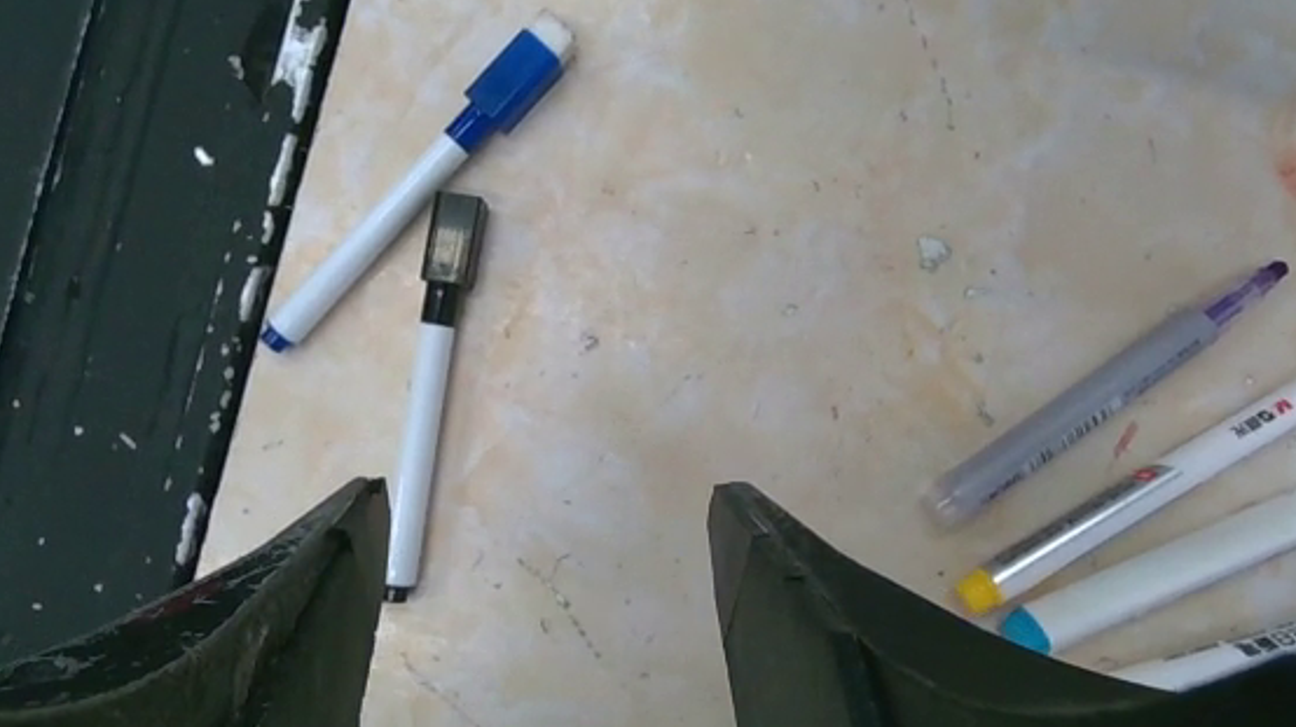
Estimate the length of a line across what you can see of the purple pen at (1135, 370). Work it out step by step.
Real size: about 10.4 cm
Opposite edges: (932, 513), (1285, 266)
Size in pixels = sqrt((1285 - 932)^2 + (513 - 266)^2) = 431 px
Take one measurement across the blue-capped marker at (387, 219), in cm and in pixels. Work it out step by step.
Real size: about 11.0 cm
Opposite edges: (271, 347), (565, 26)
Size in pixels = sqrt((565 - 271)^2 + (347 - 26)^2) = 435 px
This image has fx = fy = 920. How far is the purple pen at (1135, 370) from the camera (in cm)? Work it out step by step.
Distance from the camera = focal length * real size / size in pixels = 920 * 10.4 / 431 = 22.2 cm
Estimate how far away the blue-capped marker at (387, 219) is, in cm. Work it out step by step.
Distance from the camera = focal length * real size / size in pixels = 920 * 11.0 / 435 = 23.3 cm
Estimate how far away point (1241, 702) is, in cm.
3.9
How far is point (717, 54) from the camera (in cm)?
23.9
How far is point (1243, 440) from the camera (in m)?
0.22
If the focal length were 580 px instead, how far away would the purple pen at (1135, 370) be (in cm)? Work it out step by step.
Distance from the camera = focal length * real size / size in pixels = 580 * 10.4 / 431 = 14.0 cm
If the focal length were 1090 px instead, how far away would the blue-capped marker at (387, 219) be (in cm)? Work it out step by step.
Distance from the camera = focal length * real size / size in pixels = 1090 * 11.0 / 435 = 27.6 cm
